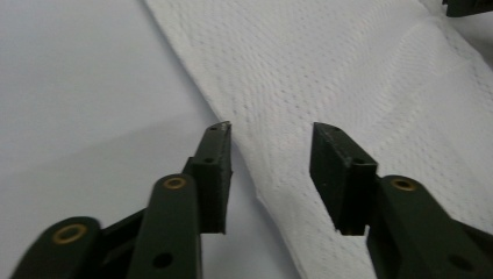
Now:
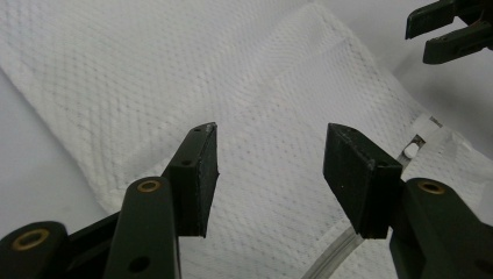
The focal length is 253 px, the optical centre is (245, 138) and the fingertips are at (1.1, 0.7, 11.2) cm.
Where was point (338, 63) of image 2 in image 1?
[465, 85]
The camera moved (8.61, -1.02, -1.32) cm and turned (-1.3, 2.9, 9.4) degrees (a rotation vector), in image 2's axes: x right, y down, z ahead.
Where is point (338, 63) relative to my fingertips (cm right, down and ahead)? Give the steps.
Match in image 1: (465, 85)
Lens distortion: small
Corrected for the turn = (465, 85) rotated by (1.3, -2.9, -9.4) degrees = (433, 48)
Parallax in x = 433 - 338 = 95 px
Pixels from centre = 433 - 245 = 188 px
Depth = (focal length * move right - pixels from centre * move ahead) / parallax = (253 * 8.61 - 188 * (-1.32)) / 95 = (2178.33 - (-248.16)) / 95 = 2426.49 / 95 = 25.5 cm
Right of the camera: about 9.6 cm
Down from the camera: about -7.7 cm
Offset = (right, down, depth) - fingertips = (9.6, -7.7, 25.5) - (1.1, 0.7, 11.2) = (8.5, -8.4, 14.3) cm
Between the fingers? no
